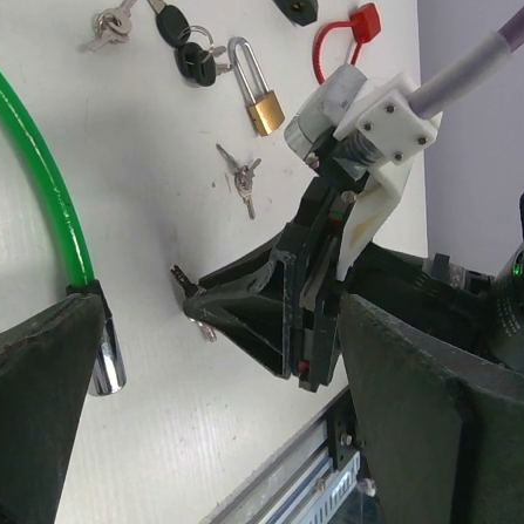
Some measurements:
Q: Suppose the brass padlock gets towed away from the key seen at (x=172, y=25). Which side of the brass padlock is at the front, left or right? Answer in JSON.
A: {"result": "right"}
Q: To make the key seen at (x=172, y=25) bump the brass padlock by a sideways shove, should the shove go leftward or rightward, as the camera sees it? Answer in JSON.
A: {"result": "rightward"}
